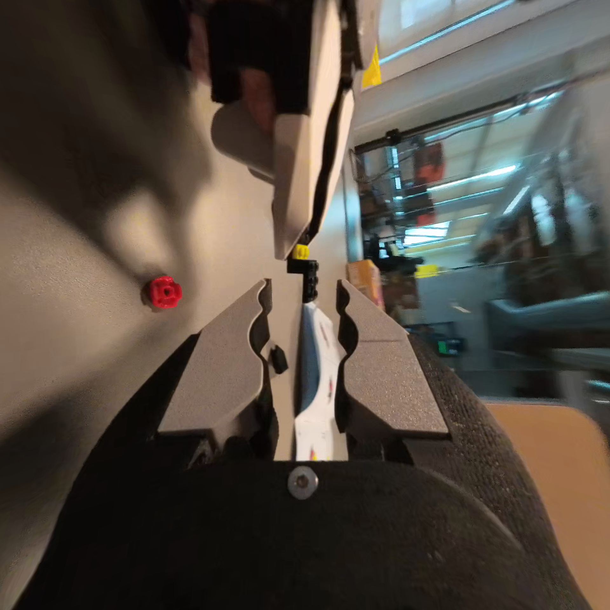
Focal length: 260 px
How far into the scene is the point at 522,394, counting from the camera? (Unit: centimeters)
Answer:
366
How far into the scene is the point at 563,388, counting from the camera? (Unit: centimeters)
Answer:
307
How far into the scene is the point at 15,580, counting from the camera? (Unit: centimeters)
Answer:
8
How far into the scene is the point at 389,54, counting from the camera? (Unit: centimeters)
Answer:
261
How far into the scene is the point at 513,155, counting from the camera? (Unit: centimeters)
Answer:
424
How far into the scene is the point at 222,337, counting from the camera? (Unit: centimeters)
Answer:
9
